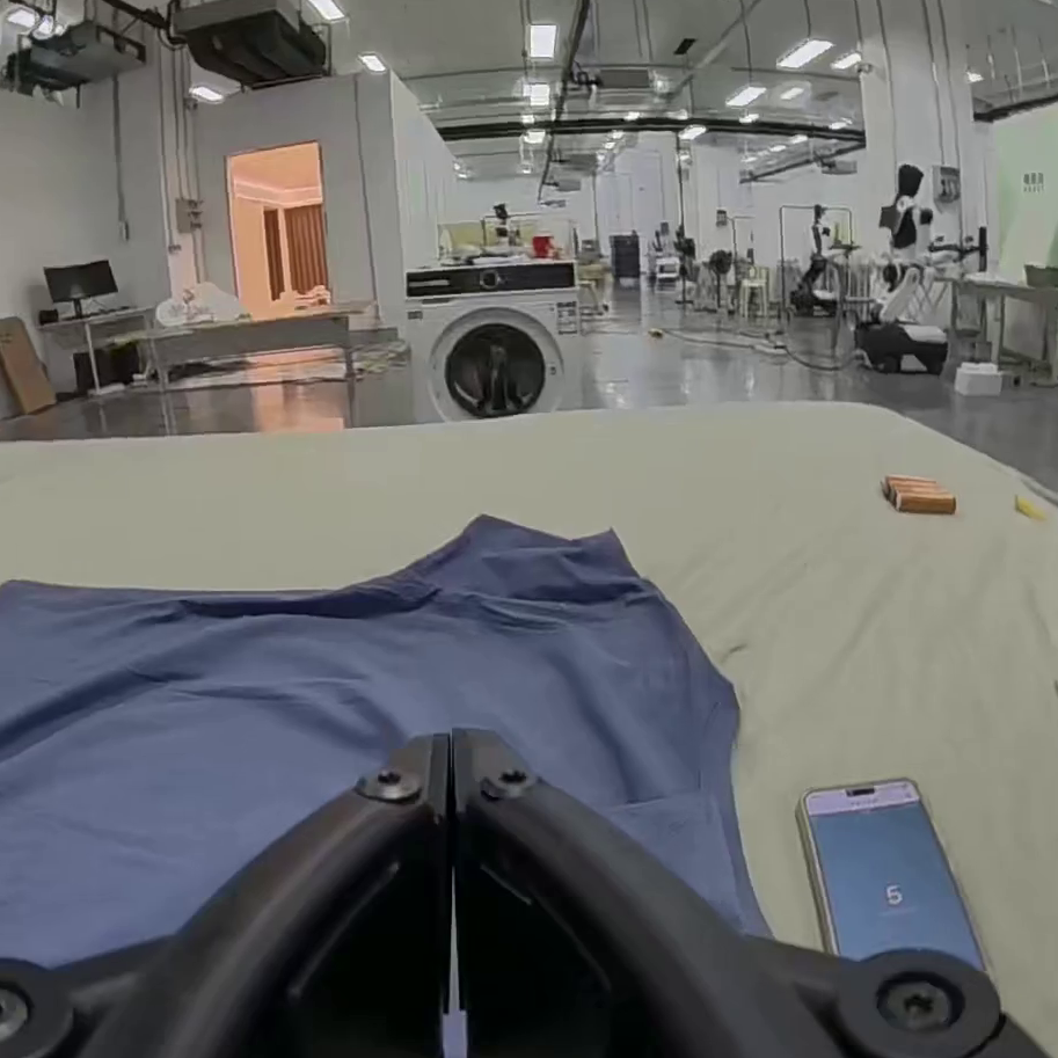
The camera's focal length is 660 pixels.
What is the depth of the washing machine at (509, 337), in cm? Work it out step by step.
Physical size: about 59.4 cm
Opposite edges: (407, 342), (577, 335)
Apparent size = sqrt((577 - 407)^2 + (342 - 335)^2) = 170 px
Distance = focal length * physical size / apparent size = 660 * 59.4 / 170 = 230.6 cm
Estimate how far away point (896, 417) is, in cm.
103.4
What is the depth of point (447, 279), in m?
2.208
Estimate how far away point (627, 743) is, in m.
0.357
